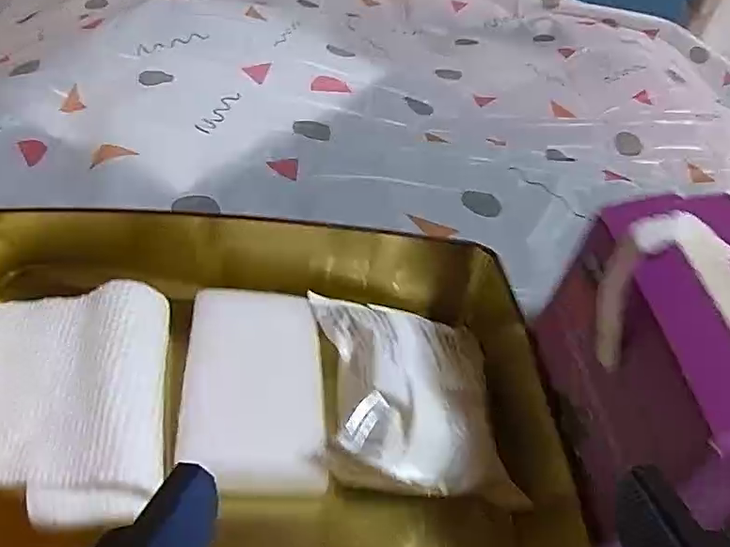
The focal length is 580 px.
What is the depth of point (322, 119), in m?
0.455
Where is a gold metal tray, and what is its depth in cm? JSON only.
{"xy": [251, 242], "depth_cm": 26.8}
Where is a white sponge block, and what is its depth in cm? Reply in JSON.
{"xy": [251, 387], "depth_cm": 22.6}
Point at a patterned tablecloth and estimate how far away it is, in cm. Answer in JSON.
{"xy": [326, 105], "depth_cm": 47.2}
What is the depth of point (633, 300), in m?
0.176
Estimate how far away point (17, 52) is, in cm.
43.8
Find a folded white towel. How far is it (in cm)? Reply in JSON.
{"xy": [44, 397], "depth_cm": 20.9}
